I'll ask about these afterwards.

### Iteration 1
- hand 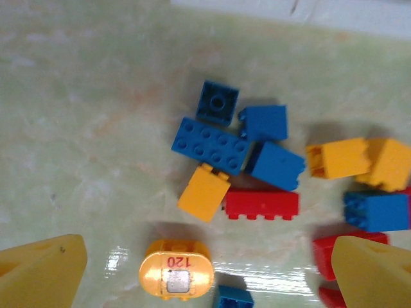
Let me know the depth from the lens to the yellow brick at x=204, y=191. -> About 21.2 cm.
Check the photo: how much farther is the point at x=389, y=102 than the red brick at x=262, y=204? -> About 4.0 cm.
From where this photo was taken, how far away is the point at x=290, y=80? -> About 24.8 cm.

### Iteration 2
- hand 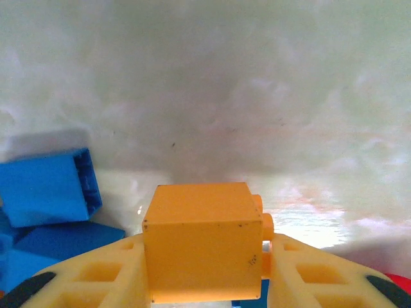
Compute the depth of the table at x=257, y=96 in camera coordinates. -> About 11.6 cm.
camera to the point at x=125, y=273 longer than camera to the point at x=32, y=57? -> No.

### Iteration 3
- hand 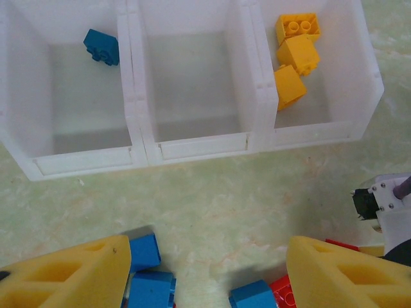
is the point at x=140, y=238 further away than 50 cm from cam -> No.

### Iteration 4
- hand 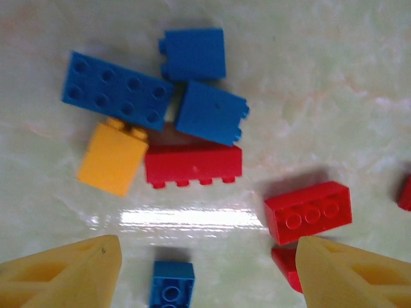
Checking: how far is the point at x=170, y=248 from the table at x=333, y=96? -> About 18.2 cm.
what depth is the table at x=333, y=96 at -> About 20.3 cm.
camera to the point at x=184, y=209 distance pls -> About 20.2 cm.
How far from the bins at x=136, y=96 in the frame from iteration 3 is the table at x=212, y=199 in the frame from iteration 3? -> About 14.3 cm.
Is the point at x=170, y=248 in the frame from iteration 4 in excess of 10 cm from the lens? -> Yes.

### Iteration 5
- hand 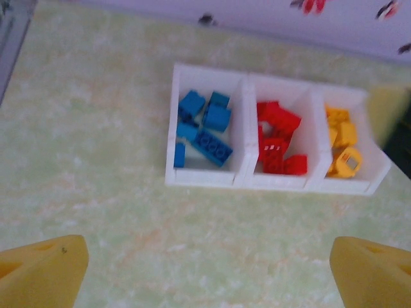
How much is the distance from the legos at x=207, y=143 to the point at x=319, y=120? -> About 18.8 cm.
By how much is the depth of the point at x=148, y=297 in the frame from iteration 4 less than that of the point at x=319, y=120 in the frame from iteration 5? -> 19.8 cm.
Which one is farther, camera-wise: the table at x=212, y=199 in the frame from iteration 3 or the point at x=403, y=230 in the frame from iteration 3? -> The table at x=212, y=199 in the frame from iteration 3.
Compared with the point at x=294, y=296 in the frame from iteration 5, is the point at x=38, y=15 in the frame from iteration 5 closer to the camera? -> No.
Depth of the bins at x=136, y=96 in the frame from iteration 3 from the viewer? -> About 22.8 cm.
